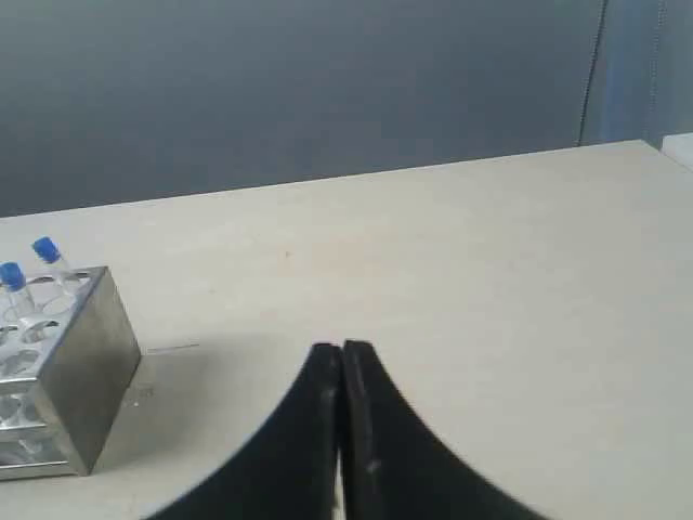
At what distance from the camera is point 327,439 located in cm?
7.9

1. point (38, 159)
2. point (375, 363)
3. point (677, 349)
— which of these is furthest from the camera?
point (38, 159)

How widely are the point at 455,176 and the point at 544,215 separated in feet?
0.448

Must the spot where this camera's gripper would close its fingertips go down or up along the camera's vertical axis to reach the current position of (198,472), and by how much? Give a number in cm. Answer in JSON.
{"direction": "down", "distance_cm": 11.4}

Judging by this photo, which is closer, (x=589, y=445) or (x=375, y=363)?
(x=375, y=363)

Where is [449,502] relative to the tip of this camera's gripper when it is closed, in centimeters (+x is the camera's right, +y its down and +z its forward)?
(1.3, -0.1, -5.8)

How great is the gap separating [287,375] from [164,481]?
0.106 meters

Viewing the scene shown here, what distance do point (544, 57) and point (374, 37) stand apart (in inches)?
10.22

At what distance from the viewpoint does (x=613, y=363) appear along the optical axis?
36.7 cm

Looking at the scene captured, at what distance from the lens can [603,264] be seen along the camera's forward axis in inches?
18.17

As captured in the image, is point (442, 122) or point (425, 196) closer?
point (425, 196)

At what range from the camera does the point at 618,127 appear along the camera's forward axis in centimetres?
80.4

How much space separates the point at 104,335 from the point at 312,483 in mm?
352

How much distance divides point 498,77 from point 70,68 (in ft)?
2.269

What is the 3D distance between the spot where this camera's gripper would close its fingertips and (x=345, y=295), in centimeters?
35.3

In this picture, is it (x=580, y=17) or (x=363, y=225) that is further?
(x=580, y=17)

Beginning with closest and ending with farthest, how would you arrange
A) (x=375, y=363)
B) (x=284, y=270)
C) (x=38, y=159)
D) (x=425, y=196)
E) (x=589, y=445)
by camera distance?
(x=375, y=363), (x=589, y=445), (x=284, y=270), (x=425, y=196), (x=38, y=159)

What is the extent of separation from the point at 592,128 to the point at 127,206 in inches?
27.77

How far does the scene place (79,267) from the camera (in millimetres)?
585

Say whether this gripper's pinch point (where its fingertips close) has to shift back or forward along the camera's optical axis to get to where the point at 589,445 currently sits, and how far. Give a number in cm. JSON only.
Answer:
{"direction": "forward", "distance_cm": 19.6}

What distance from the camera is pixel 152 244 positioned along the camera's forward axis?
1.990 ft

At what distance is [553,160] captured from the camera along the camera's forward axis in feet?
2.135

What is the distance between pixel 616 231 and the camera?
502 mm

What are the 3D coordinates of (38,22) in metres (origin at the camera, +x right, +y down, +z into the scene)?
(-0.485, -0.342, 0.852)

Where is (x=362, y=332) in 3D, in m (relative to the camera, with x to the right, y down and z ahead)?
(0.014, 0.075, 0.428)

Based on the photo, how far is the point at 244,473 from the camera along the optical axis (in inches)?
2.68

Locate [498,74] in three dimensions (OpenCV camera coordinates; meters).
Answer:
(0.237, -0.254, 0.831)
